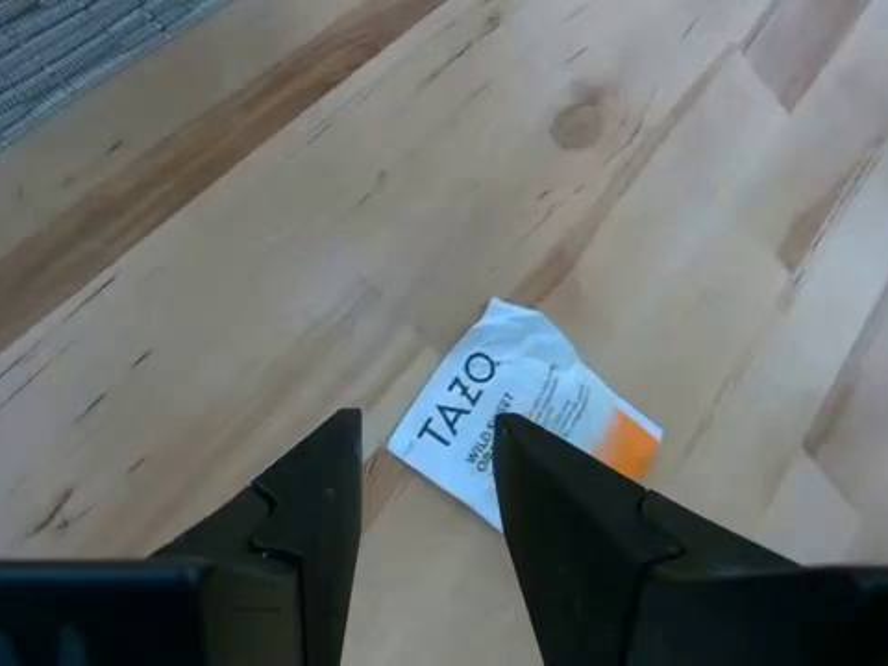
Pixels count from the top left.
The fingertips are 0.070m off the table.
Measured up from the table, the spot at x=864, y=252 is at 0.000m.
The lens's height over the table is 0.170m.
